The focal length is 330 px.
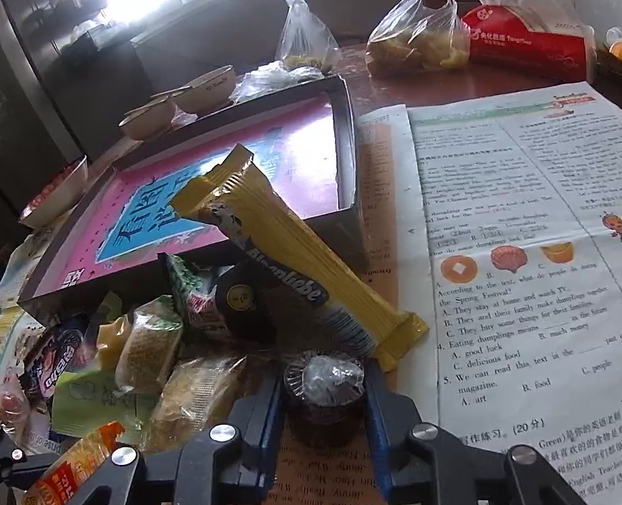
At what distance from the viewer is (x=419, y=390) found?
0.379 feet

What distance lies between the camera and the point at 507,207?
16.8cm

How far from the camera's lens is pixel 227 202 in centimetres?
12.5

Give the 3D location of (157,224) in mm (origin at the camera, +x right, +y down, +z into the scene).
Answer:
(-126, -25, 253)

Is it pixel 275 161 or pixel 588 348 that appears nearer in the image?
pixel 588 348

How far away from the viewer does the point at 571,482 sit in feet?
0.221

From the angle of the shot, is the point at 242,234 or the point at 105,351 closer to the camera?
the point at 242,234

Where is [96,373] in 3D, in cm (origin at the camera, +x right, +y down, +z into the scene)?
(-11.8, 6.2, 14.4)

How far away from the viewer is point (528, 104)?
23.5 centimetres

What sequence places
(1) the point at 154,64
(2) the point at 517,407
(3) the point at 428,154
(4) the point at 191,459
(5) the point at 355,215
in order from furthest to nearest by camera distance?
(1) the point at 154,64 → (3) the point at 428,154 → (5) the point at 355,215 → (2) the point at 517,407 → (4) the point at 191,459

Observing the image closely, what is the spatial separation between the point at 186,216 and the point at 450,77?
353mm

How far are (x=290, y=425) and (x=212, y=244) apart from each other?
0.089m

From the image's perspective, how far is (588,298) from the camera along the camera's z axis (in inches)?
4.47

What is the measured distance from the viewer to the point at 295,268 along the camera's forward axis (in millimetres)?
121

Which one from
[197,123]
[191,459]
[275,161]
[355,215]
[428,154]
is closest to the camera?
[191,459]

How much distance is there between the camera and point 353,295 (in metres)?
0.126

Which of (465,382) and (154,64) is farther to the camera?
(154,64)

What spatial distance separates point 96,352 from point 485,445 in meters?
0.194

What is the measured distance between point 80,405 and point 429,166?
26.3 cm

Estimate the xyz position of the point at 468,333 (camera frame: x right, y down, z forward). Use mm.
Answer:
(67, 33, 126)

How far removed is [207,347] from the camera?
0.135 metres

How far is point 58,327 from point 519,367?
0.928 feet

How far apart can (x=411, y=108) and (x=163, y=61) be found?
132.7 centimetres
